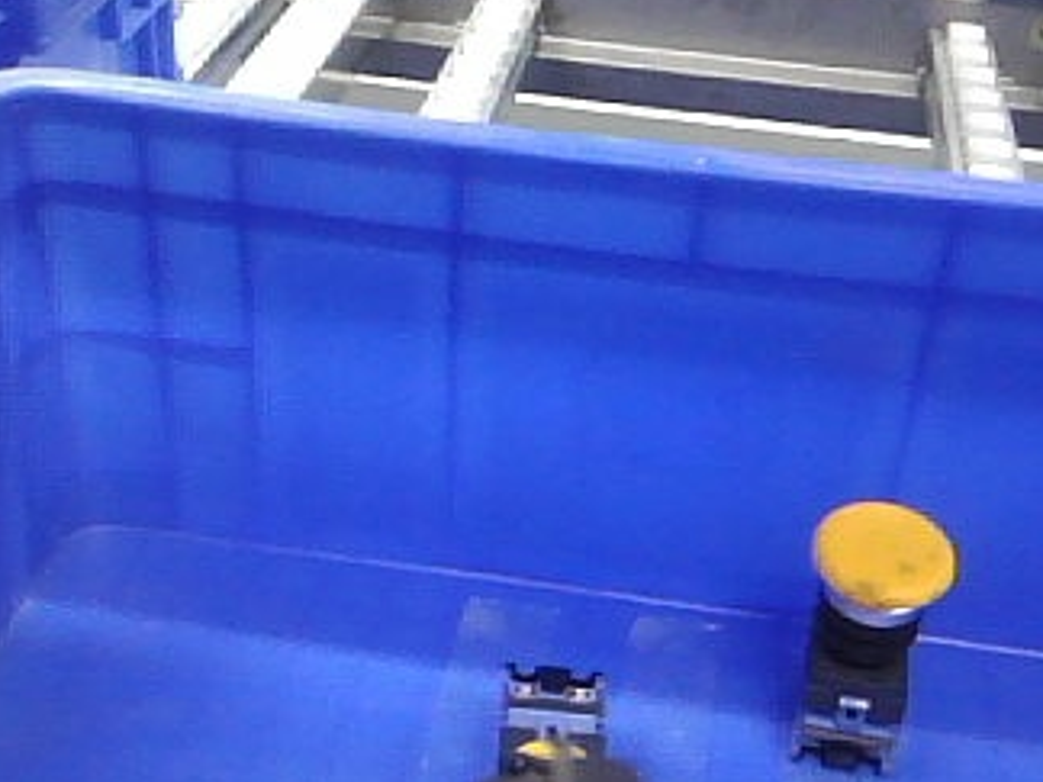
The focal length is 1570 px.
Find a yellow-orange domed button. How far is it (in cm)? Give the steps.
Pixel: (880, 555)
Edge pixels: (816, 556), (954, 556)
Apparent size = 954 - 816 = 138 px
Physical size ≈ 3.6 cm
Distance from the camera = focal length · physical size / apparent size = 1570 · 3.6 / 138 = 41.0 cm
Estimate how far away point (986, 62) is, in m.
0.918
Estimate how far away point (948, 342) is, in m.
0.438
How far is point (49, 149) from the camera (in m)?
0.449
